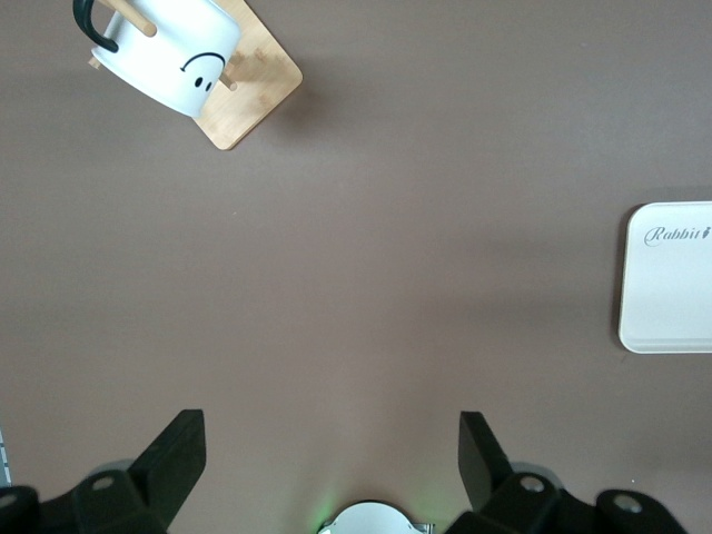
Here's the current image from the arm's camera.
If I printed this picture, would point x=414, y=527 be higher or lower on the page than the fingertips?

lower

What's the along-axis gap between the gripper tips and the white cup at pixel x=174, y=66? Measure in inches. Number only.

7.7

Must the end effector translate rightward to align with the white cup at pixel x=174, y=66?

nope

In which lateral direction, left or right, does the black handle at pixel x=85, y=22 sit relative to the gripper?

left

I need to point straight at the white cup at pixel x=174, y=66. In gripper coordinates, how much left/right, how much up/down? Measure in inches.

left by 5.4 and up by 8.3

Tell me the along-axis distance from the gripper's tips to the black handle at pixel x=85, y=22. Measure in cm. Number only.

16.7

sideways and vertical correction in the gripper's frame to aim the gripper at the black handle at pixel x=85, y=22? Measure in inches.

left by 7.4 and up by 9.0

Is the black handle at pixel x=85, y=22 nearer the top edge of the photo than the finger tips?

yep

